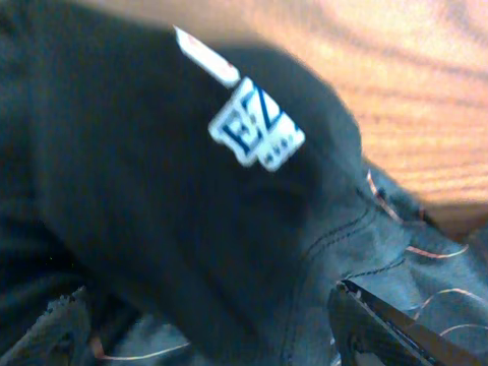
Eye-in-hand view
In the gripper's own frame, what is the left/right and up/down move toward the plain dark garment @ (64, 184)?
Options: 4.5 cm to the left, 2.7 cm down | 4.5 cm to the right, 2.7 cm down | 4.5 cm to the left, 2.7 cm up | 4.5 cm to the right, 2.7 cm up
4.5 cm to the left, 2.7 cm up

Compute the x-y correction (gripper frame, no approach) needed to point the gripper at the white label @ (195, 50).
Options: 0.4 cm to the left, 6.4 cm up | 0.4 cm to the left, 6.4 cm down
0.4 cm to the left, 6.4 cm up

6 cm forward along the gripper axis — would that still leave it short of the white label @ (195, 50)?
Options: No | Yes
No

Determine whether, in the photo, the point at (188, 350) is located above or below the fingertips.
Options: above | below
below

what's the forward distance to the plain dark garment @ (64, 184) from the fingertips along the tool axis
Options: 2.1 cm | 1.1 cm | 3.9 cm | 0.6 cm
2.1 cm

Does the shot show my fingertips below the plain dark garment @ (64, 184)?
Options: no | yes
yes

